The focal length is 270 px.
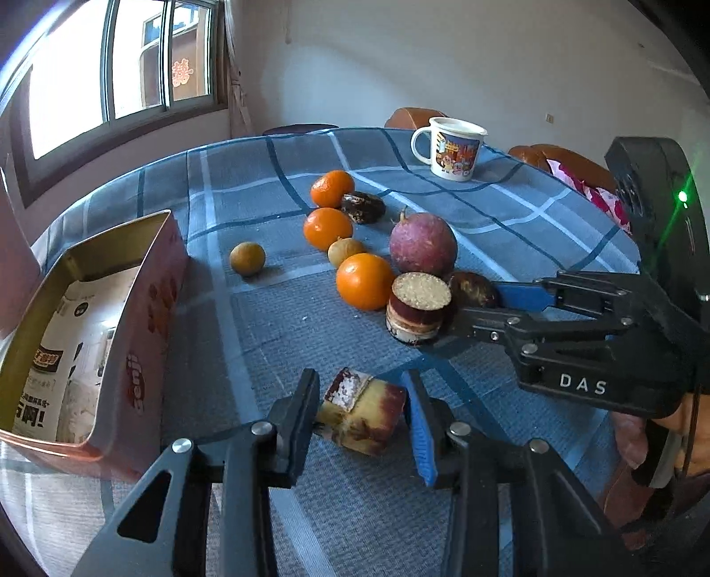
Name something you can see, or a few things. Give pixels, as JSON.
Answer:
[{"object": "open pink tin box", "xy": [89, 337]}]

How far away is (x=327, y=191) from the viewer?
26.0 cm

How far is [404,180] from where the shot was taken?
36.8 centimetres

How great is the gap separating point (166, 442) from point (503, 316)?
18.5 cm

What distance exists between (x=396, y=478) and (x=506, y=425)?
0.217ft

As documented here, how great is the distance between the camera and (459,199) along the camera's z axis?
0.34m

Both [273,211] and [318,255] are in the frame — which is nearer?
[318,255]

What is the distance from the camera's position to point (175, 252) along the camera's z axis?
0.18 meters

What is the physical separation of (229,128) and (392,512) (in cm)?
260.5

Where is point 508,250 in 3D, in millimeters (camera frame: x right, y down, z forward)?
(155, -57, 246)

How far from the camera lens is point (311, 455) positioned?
108 mm

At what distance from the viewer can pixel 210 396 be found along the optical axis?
0.12 meters

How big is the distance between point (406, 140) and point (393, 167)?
3.24 inches

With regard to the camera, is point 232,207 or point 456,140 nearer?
point 232,207

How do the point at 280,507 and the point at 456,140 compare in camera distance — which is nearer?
the point at 280,507

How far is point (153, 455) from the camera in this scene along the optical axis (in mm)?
89

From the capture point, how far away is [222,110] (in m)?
1.61

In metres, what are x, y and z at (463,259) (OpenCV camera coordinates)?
(0.091, -0.040, 0.222)
